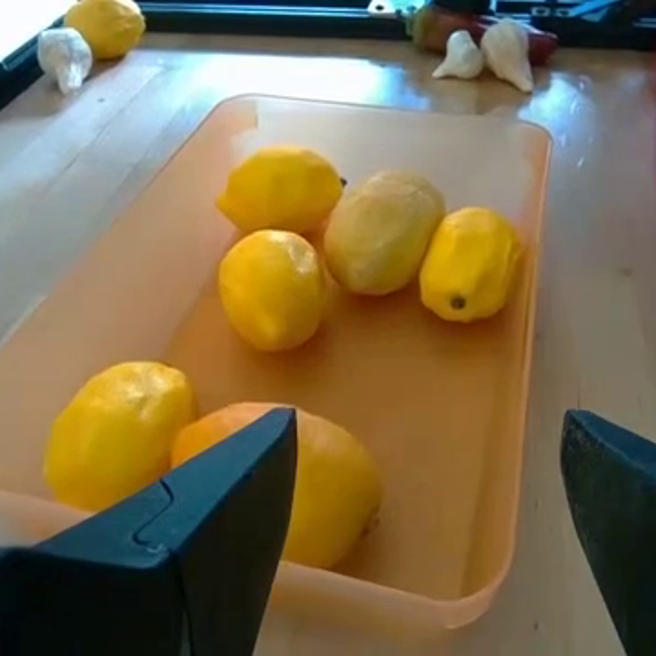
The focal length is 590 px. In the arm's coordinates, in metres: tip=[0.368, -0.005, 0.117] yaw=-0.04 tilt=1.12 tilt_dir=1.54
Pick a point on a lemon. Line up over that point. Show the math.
Lemon: at (124, 416)
Going straight down, the gripper lands at: (419, 634)
Error right in the image ≈ -0.101 m
Error up in the image ≈ 0.060 m
Image right, in the arm's axes = (cos(yaw), sin(yaw)) = (cos(-0.04), sin(-0.04)) = (0.999, -0.040)
Image up, in the arm's axes = (-sin(yaw), cos(yaw)) = (0.040, 0.999)
Move = error right × image right + error up × image up = -0.101 × (0.999, -0.040) + 0.060 × (0.040, 0.999) = (-0.098, 0.064) m
New position = tip + move = (0.368, -0.005) + (-0.098, 0.064) = (0.270, 0.059) m
Distance to move = √((-0.098)² + 0.064²) = 0.117 m
Lined up already (within 0.02 m)? 0.117 ≥ 0.02, so no
